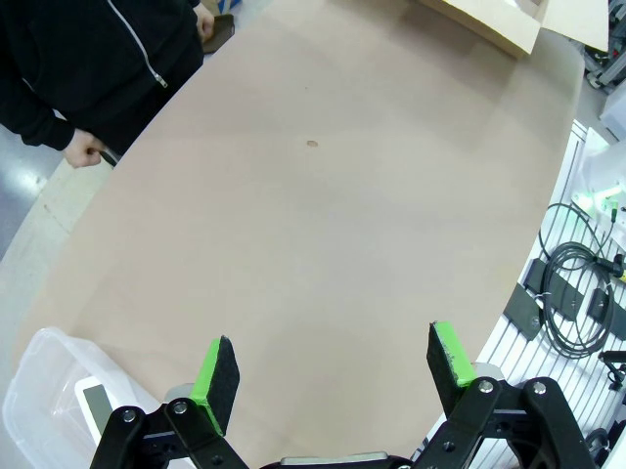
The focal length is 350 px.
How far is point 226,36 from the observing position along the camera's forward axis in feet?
5.150

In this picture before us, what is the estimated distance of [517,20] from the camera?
16.58 inches

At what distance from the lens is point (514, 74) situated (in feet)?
1.717

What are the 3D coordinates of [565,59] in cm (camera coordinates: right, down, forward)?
(53.5, -37.9, 53.7)

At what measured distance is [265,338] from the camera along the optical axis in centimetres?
43.8

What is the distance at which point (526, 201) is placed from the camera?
0.474 m

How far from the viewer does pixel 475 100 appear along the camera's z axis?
1.673 ft

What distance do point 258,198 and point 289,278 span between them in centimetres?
11.7

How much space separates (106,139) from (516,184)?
756mm

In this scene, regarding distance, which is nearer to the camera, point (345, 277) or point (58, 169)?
point (345, 277)

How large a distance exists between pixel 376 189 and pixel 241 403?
0.339 metres

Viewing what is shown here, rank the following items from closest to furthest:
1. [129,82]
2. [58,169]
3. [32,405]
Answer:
[32,405]
[129,82]
[58,169]

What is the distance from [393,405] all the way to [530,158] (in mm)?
433

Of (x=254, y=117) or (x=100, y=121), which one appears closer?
(x=254, y=117)

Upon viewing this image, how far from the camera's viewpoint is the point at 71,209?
1.413 metres

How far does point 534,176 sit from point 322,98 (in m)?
0.359

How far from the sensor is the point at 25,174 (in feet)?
4.852

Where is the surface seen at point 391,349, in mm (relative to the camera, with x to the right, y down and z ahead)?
(103, 142, 434)

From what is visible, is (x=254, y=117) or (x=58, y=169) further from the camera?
(x=58, y=169)

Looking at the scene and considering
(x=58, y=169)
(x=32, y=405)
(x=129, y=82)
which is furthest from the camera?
(x=58, y=169)

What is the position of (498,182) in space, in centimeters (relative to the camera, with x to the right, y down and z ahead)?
(28.1, -8.6, 48.0)

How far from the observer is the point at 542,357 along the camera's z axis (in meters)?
0.559

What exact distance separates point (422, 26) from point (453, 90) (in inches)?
5.89
